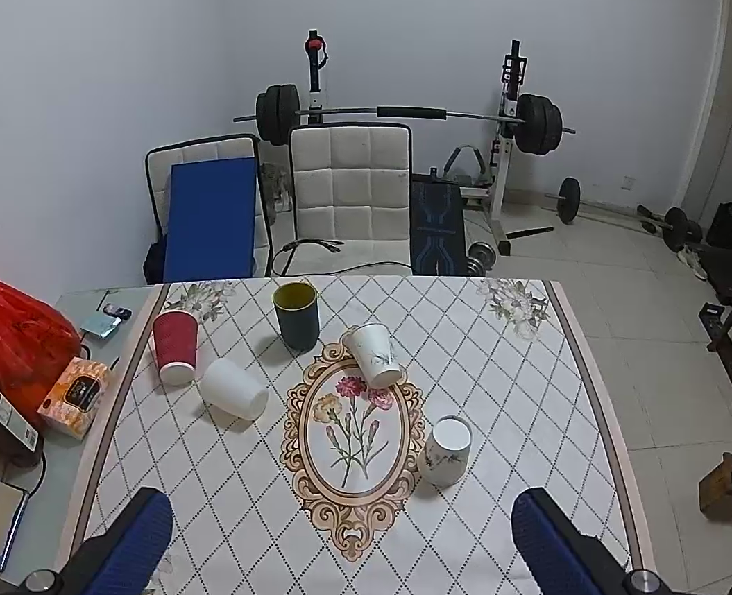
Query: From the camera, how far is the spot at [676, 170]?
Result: 96.7 inches.
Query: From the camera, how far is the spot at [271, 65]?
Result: 84.6 inches.
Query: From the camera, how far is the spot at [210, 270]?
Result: 51.8 inches.
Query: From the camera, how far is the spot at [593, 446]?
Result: 23.9 inches.
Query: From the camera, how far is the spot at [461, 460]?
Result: 21.1 inches.
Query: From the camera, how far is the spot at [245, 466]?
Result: 23.2 inches.
